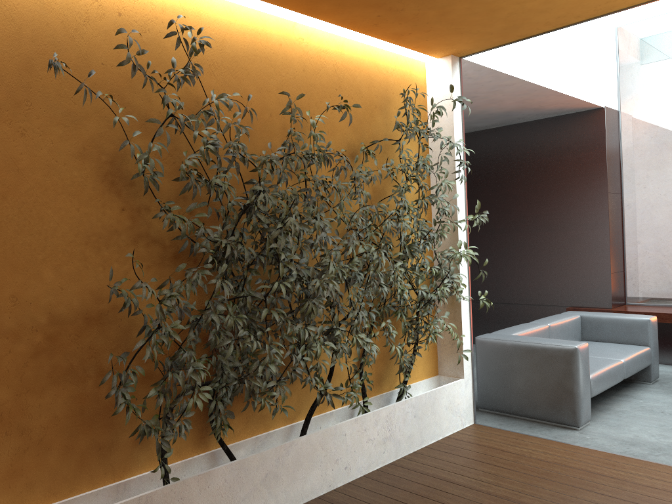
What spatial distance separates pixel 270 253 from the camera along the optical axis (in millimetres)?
3213

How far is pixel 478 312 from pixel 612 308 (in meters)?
1.82

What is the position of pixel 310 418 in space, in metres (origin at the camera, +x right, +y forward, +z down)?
(-0.16, 3.65, 1.04)

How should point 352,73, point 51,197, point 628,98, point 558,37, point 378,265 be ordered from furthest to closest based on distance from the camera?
point 628,98 → point 558,37 → point 352,73 → point 378,265 → point 51,197

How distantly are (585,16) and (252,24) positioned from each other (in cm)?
224

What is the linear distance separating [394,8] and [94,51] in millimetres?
1831

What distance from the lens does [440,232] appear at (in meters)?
4.39

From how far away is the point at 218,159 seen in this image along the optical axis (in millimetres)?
3077

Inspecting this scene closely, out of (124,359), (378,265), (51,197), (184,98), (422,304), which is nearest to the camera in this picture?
(124,359)

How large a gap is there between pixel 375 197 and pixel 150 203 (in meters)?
1.80

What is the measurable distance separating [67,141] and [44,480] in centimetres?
158

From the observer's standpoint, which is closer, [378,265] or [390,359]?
[378,265]

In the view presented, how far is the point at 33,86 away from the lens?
8.75ft

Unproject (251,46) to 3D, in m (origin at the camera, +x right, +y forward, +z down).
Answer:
(-0.52, 3.55, -1.25)

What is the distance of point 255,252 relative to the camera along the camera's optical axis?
10.5 ft

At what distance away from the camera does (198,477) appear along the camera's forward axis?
2.95 metres

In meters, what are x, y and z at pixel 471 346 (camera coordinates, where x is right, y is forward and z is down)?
(1.11, 4.76, 0.78)

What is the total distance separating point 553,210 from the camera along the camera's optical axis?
7.38 m

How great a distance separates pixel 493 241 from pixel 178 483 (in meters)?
6.04

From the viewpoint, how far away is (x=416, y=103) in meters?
4.72

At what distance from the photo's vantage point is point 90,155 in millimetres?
2847

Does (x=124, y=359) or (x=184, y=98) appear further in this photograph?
(x=184, y=98)

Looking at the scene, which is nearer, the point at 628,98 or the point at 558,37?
the point at 558,37
